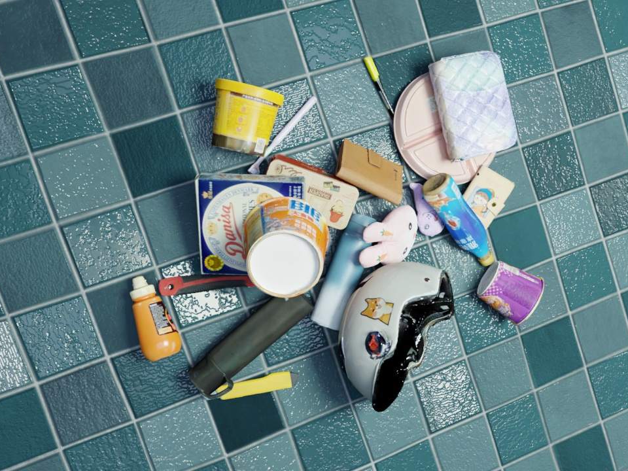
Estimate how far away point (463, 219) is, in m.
1.133
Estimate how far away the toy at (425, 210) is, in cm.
117.8
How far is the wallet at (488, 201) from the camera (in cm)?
120.1
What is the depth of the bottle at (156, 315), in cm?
104.9
